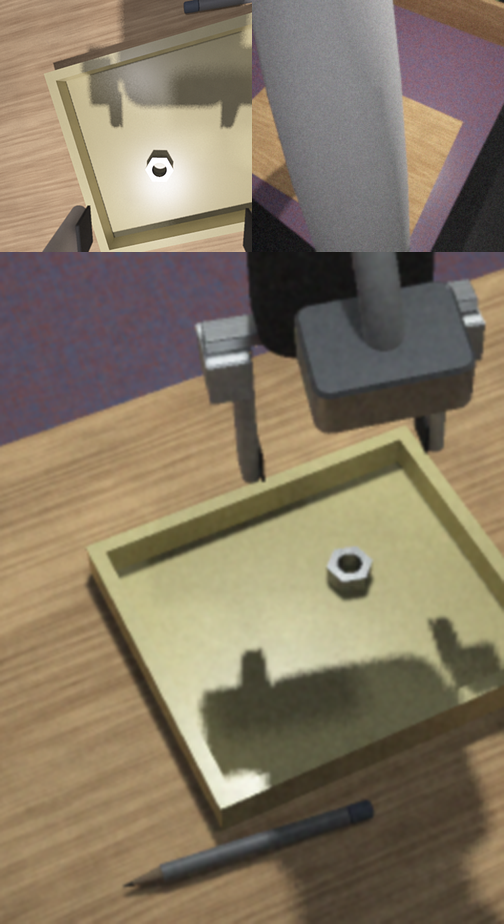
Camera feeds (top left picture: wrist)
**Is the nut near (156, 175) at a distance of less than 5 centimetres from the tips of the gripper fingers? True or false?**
false

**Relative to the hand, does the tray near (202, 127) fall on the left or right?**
For alignment with the tray near (202, 127), the direction of travel is right.

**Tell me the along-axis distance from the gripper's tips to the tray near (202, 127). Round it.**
Projected onto the approach axis, the distance from the fingertips to the tray near (202, 127) comes to 9 centimetres.

